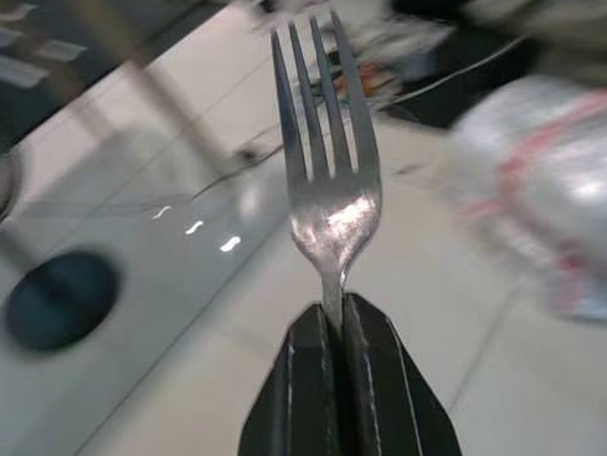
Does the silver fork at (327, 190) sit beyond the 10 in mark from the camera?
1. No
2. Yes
1.
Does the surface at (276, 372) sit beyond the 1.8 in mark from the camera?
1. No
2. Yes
2.
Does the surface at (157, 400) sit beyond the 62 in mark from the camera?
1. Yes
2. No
2.
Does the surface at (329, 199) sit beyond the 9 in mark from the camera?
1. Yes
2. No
2.
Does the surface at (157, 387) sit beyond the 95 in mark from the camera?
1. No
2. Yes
1.
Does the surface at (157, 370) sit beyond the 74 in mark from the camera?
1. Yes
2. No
2.
